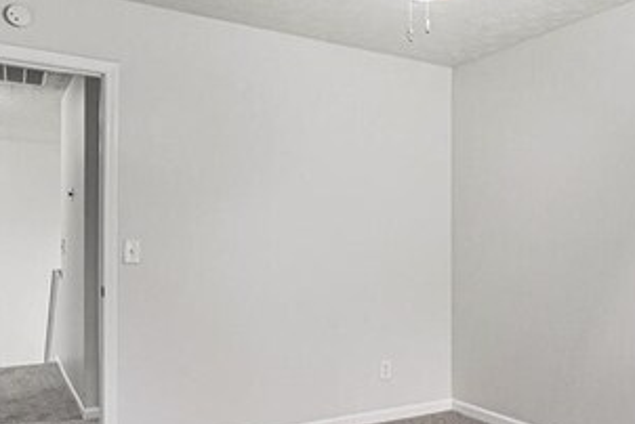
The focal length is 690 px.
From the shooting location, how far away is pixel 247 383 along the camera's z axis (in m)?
3.90

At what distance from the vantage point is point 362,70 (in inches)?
169

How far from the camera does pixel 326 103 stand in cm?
418

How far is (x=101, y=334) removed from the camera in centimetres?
366

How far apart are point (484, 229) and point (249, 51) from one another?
5.68 ft

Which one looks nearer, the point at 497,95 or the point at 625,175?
the point at 625,175

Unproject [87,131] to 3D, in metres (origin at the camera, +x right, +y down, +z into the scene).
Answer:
(-1.48, -0.53, 4.98)

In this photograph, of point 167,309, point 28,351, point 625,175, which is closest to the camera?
point 625,175

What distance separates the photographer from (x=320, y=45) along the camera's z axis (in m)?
4.17

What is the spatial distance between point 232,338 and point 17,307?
5.02 metres

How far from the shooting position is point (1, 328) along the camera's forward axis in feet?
26.4

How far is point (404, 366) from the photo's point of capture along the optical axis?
4337 millimetres

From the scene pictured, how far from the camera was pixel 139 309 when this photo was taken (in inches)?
145

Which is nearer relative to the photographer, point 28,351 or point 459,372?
point 459,372

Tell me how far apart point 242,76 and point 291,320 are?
4.57 ft

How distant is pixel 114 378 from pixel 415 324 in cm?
180

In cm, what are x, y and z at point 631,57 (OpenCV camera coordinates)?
(153, -76, 317)

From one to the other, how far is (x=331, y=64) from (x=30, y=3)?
5.05ft

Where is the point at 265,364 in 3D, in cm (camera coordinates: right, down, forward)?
(-27, 86, 396)

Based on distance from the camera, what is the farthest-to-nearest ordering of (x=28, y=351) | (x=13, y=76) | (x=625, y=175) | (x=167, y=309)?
(x=28, y=351) > (x=13, y=76) > (x=167, y=309) > (x=625, y=175)

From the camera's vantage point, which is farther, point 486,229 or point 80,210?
point 80,210

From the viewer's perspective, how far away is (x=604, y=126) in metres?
3.32

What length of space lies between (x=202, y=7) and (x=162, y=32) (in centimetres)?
25
